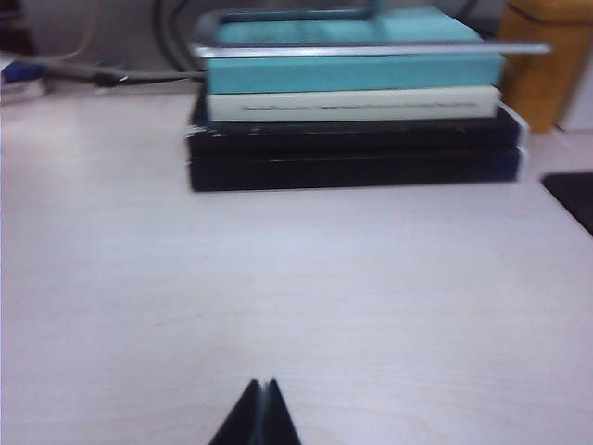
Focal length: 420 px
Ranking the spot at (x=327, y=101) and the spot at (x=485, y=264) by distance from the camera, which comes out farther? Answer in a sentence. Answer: Of the spot at (x=327, y=101) and the spot at (x=485, y=264), the one farther from the camera is the spot at (x=327, y=101).
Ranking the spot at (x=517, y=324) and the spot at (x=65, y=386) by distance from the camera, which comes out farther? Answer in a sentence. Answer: Of the spot at (x=517, y=324) and the spot at (x=65, y=386), the one farther from the camera is the spot at (x=517, y=324).
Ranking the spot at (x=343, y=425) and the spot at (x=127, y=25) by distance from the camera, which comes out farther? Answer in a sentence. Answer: Of the spot at (x=343, y=425) and the spot at (x=127, y=25), the one farther from the camera is the spot at (x=127, y=25).
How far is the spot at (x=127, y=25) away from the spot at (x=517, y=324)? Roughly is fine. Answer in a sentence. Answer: The distance of the spot at (x=127, y=25) from the spot at (x=517, y=324) is about 54cm.
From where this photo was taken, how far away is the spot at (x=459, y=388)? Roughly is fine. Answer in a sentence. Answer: Seen from the camera, the spot at (x=459, y=388) lies at a depth of 22cm.
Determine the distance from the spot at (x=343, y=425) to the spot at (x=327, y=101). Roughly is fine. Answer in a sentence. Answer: The spot at (x=327, y=101) lies at a distance from the spot at (x=343, y=425) of about 25cm.
